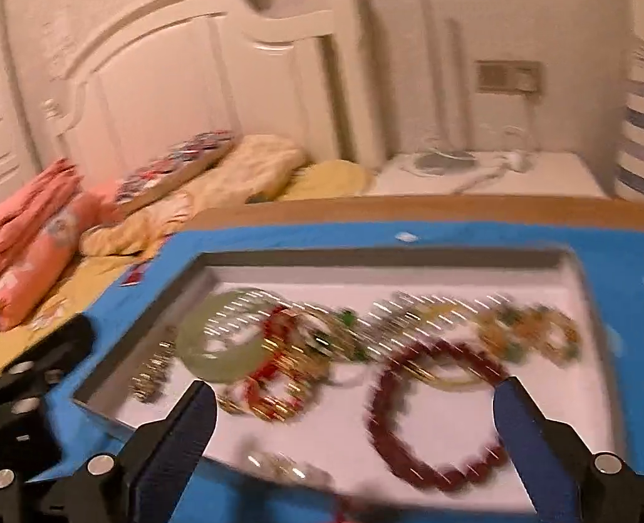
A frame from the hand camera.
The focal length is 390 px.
Measured in 3D, the distance from pixel 486,276 to pixel 351,235 is 131 mm.
Comparing pixel 598,378 with pixel 486,276, the nearer to the camera is pixel 598,378.
Pixel 376,427 appears at a camera distance of 166 mm.
The segment joining pixel 481,69 and pixel 108,97 has a length of 1328 mm.
Depth comparison of pixel 481,69 and pixel 351,235: the farther is pixel 481,69.
Pixel 108,97 appears at a camera distance of 1262 mm.
By my estimate, pixel 342,277 is 282 mm from the camera.
